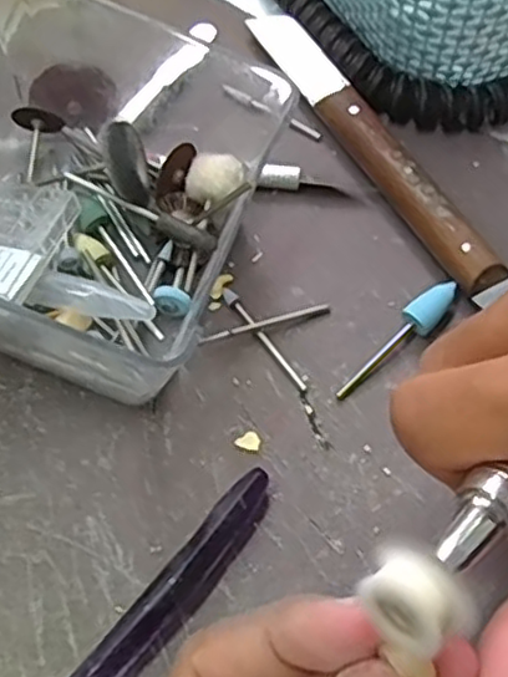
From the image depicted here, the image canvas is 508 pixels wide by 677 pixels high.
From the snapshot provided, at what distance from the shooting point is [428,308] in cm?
23.7

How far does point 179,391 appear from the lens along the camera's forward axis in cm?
23.7

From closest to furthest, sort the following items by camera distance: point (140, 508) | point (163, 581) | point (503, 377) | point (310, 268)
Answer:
point (503, 377) → point (163, 581) → point (140, 508) → point (310, 268)

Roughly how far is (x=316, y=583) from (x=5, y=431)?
0.101m

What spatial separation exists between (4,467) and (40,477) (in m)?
0.012

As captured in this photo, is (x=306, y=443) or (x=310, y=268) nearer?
(x=306, y=443)

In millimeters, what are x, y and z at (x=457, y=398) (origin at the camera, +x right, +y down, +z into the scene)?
(41, 12, 160)

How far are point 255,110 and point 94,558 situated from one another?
17.1 centimetres

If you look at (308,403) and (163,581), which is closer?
(163,581)

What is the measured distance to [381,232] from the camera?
0.852 feet

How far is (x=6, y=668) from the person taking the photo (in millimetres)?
204

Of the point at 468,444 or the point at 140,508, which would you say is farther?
the point at 140,508

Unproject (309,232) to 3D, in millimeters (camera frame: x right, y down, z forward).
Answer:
(19, -36, 260)

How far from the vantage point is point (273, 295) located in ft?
0.820

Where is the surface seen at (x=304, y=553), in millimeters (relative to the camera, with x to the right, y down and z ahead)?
(13, 58, 216)

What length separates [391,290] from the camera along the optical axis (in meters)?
0.250

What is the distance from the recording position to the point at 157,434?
0.230 metres

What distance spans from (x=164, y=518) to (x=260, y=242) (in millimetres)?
96

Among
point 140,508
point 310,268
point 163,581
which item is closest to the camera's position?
point 163,581

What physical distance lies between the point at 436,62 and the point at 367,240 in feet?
0.224

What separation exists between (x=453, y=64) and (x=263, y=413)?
0.455ft

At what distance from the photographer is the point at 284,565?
0.214 metres

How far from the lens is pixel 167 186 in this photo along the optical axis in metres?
0.243
